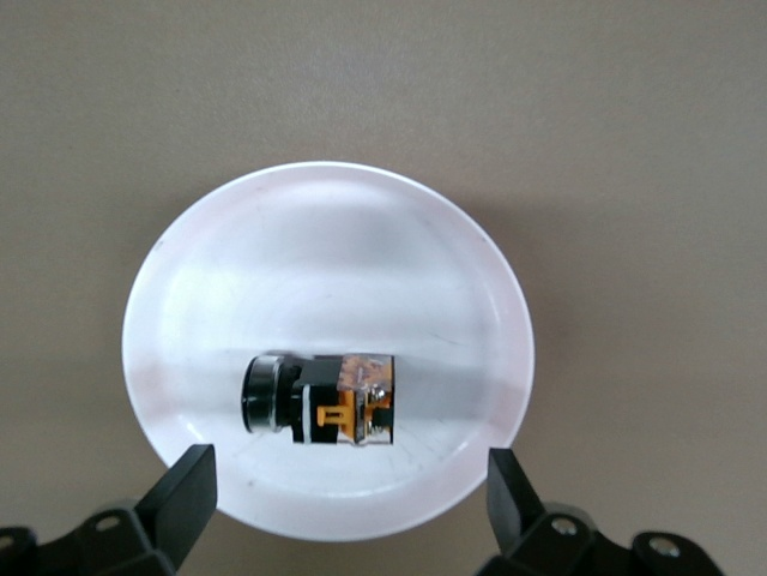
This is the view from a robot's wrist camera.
1. How far does the camera sit from the plate seen at x=396, y=252?
Roughly 21.1 cm from the viewpoint.
2. Can the hand, opened 23 cm, get around the plate seen at x=396, y=252? Write 1 for yes and 0 for no.
1
